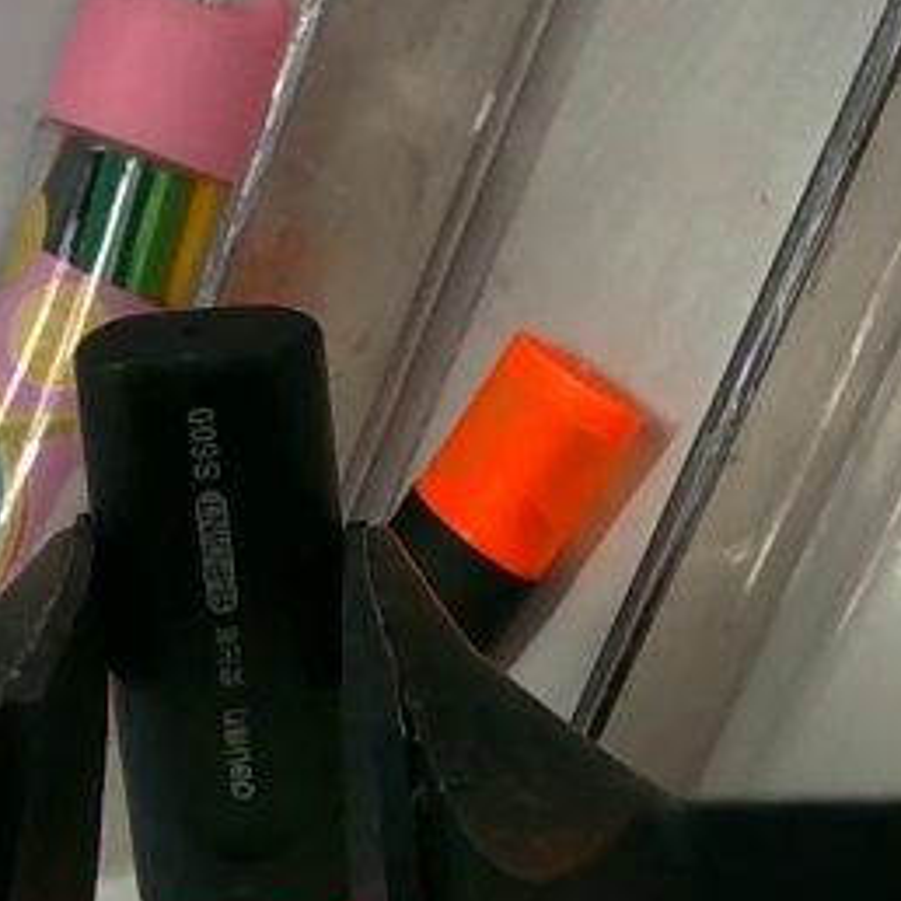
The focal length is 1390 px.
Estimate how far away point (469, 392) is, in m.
0.245
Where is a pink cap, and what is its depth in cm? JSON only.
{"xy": [169, 71], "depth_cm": 24.5}
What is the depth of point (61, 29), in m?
0.260
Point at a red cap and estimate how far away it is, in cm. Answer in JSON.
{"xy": [532, 455], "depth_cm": 21.9}
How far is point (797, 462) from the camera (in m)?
0.206
